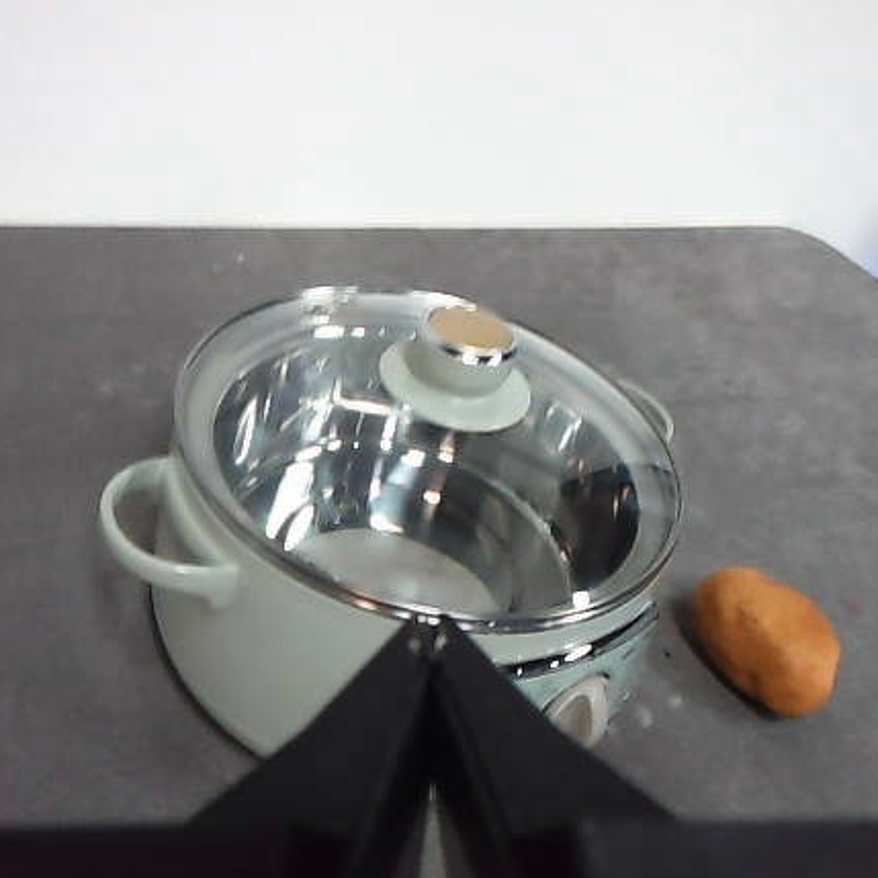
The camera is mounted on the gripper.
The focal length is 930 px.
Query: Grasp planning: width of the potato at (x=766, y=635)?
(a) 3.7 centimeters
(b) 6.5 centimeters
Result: (b) 6.5 centimeters
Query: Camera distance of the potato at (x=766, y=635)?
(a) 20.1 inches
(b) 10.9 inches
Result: (a) 20.1 inches
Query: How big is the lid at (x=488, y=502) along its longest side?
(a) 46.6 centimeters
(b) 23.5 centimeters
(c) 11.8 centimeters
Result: (b) 23.5 centimeters
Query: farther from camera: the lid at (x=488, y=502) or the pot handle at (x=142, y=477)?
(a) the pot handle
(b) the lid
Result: (b) the lid
